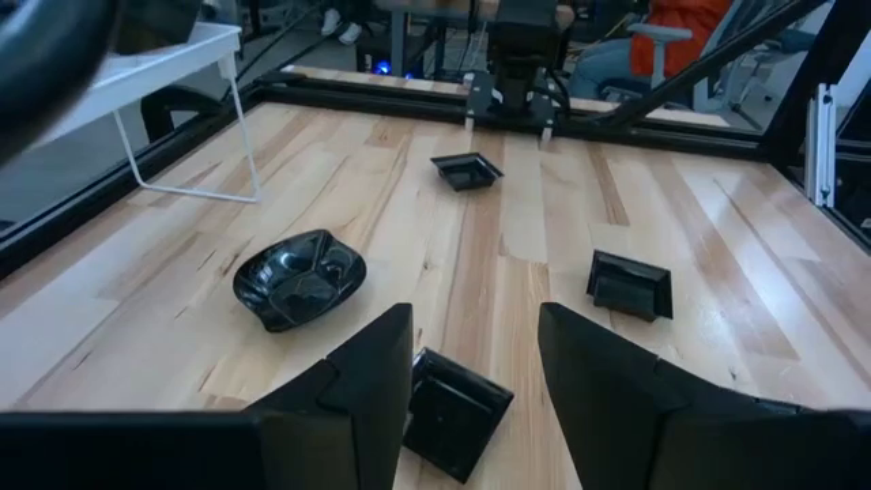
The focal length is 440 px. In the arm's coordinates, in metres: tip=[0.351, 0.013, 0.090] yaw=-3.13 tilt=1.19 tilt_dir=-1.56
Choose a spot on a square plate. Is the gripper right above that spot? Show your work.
Square plate: at (456, 410)
Where the gripper would land: below the picture
Offset right in the picture ≈ 0.001 m
Offset up in the picture ≈ 0.056 m
Picture right, in the arm's axes = (cos(yaw), sin(yaw)) = (cos(-3.13), sin(-3.13)) = (-1.000, -0.012)
Picture up, in the arm's axes = (-sin(yaw), cos(yaw)) = (0.012, -1.000)
Move = offset right × picture right + offset up × picture up = 0.001 × (-1.000, -0.012) + 0.056 × (0.012, -1.000) = (0.000, -0.056) m
Target = tip + move = (0.351, 0.013) + (0.000, -0.056) = (0.351, -0.043) m
Length of the move = √(0.000² + (-0.056)²) = 0.056 m
Lined up (within 0.02 m)? 0.056 ≥ 0.02, so no
